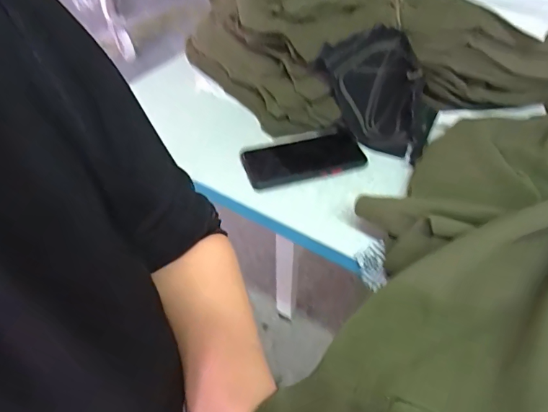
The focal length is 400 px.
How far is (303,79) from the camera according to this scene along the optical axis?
0.57m

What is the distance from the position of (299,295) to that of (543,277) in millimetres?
1056

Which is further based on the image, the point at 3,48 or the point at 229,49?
the point at 229,49

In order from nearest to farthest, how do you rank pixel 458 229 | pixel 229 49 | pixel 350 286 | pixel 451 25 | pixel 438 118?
pixel 458 229 < pixel 451 25 < pixel 438 118 < pixel 229 49 < pixel 350 286

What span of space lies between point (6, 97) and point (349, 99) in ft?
1.44

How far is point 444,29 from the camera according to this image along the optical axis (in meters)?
0.57

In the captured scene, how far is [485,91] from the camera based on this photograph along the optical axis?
61.0 cm

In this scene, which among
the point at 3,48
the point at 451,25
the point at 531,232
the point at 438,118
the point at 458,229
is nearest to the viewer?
the point at 3,48

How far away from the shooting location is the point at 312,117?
0.58 meters

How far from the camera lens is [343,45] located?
1.739 ft

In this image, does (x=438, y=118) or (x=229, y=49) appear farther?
(x=229, y=49)

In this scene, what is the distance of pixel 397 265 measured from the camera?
36.7 centimetres

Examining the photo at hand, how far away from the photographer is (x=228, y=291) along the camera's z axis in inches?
12.11

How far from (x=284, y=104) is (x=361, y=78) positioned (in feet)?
0.38

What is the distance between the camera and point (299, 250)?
136.1 centimetres

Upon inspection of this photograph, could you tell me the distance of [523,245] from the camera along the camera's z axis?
30.8 centimetres

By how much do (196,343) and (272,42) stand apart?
0.46 meters

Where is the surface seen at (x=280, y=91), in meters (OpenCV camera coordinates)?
(0.013, -0.159, 0.601)

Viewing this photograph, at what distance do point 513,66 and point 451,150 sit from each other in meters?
0.21

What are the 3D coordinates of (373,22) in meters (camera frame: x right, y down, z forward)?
(0.131, -0.233, 0.546)

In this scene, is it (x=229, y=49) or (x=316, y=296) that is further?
(x=316, y=296)

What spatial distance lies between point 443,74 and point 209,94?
1.165 ft

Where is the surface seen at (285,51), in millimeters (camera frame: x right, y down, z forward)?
(19, -206, 580)
